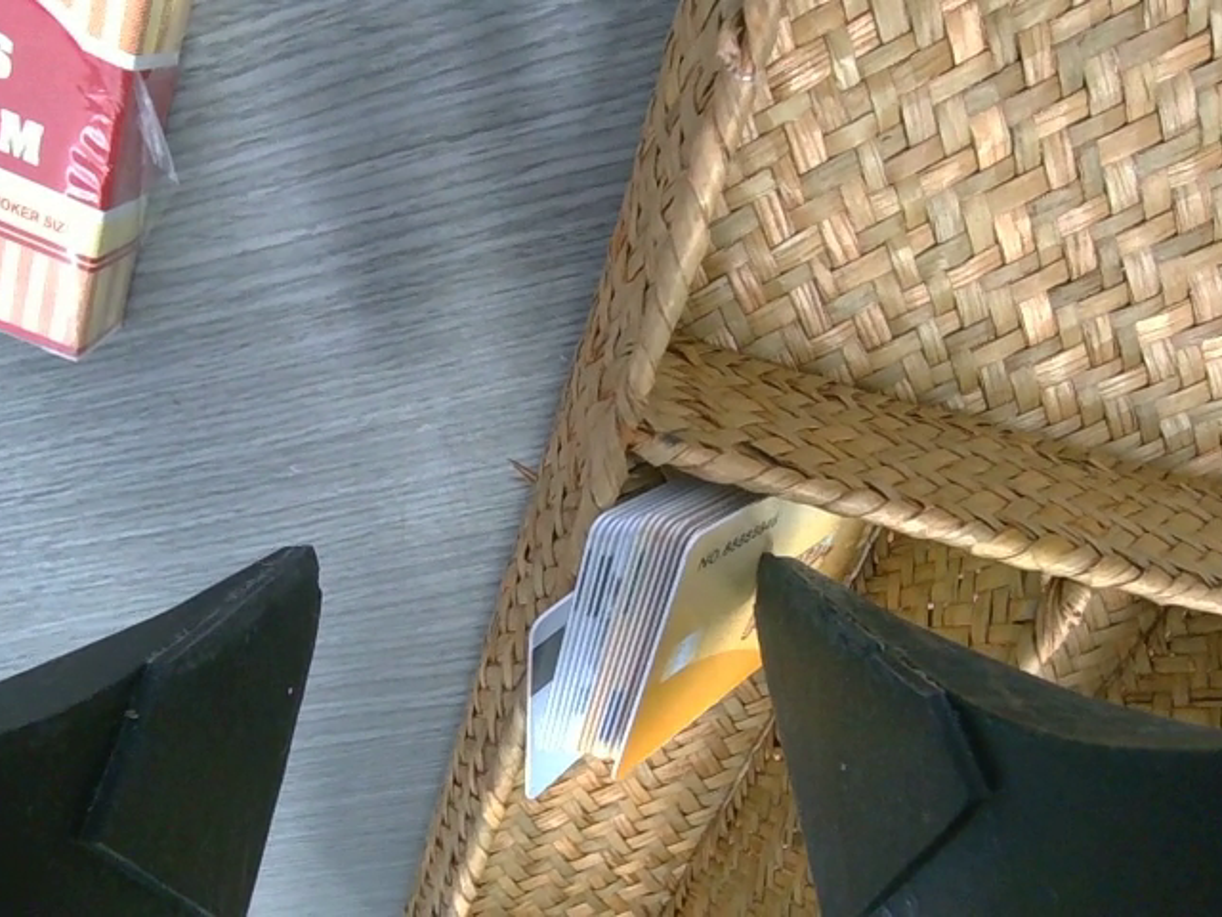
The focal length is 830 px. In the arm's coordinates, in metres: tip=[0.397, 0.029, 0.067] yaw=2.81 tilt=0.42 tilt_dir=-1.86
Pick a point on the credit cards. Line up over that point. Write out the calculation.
Credit cards: pixel (657, 616)
Spot straight below the gripper: (531, 535)
Offset right in the picture ~ 0.021 m
Offset up in the picture ~ 0.001 m
Picture right, in the arm's axes = (cos(yaw), sin(yaw)) = (cos(2.81), sin(2.81)) = (-0.946, 0.326)
Picture up, in the arm's axes = (-sin(yaw), cos(yaw)) = (-0.326, -0.946)
Move = offset right * picture right + offset up * picture up = 0.021 * (-0.946, 0.326) + 0.001 * (-0.326, -0.946) = (-0.020, 0.006) m
Goal = tip + move = (0.397, 0.029) + (-0.020, 0.006) = (0.377, 0.035) m
Length of the move = sqrt((-0.020)**2 + 0.006**2) = 0.021 m
Lined up before moving (within 0.02 m)? 0.021 >= 0.02, so no
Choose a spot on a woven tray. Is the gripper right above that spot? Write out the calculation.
Woven tray: pixel (1077, 230)
Spot straight below the gripper: (531, 535)
Offset right in the picture ~ 0.111 m
Offset up in the picture ~ 0.051 m
Picture right, in the arm's axes = (cos(yaw), sin(yaw)) = (cos(2.81), sin(2.81)) = (-0.946, 0.326)
Picture up, in the arm's axes = (-sin(yaw), cos(yaw)) = (-0.326, -0.946)
Move = offset right * picture right + offset up * picture up = 0.111 * (-0.946, 0.326) + 0.051 * (-0.326, -0.946) = (-0.122, -0.012) m
Goal = tip + move = (0.397, 0.029) + (-0.122, -0.012) = (0.275, 0.017) m
Length of the move = sqrt((-0.122)**2 + (-0.012)**2) = 0.123 m
Lined up (within 0.02 m)? 0.123 >= 0.02, so no
